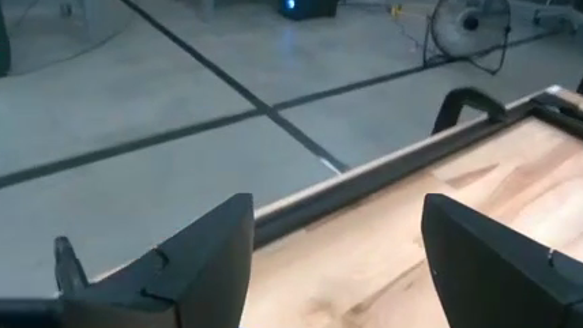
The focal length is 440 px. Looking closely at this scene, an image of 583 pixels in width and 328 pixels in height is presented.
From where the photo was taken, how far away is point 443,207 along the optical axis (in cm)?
9.6

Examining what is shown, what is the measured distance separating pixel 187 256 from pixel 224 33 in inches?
128.67

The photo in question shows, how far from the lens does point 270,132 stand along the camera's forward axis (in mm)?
2175

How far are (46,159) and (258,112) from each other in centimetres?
99.5

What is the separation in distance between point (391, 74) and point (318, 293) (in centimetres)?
271.8

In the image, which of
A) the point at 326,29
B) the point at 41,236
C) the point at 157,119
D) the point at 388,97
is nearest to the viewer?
the point at 41,236

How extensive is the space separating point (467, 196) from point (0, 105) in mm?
2284

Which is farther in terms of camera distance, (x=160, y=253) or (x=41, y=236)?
(x=41, y=236)

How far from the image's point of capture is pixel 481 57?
127.13 inches

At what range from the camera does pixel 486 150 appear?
604 millimetres

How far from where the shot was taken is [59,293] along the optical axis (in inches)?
12.49

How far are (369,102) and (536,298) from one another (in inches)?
100.43

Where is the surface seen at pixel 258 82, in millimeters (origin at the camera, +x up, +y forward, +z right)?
(485, 2596, -195)

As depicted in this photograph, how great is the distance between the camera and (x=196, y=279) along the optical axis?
6.5 cm

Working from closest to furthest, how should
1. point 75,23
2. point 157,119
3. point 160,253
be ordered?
point 160,253, point 157,119, point 75,23

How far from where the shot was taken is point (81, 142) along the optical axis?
1.957m

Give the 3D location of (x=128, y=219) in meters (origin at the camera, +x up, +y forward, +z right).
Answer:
(-0.198, 1.609, -0.580)

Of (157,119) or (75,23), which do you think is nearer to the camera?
(157,119)

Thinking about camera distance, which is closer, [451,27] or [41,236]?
[41,236]

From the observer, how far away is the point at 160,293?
2.38 inches

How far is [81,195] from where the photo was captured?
1689 millimetres

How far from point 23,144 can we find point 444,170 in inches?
74.59

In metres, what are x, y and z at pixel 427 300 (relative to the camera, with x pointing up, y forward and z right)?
(-0.118, 0.386, 0.118)
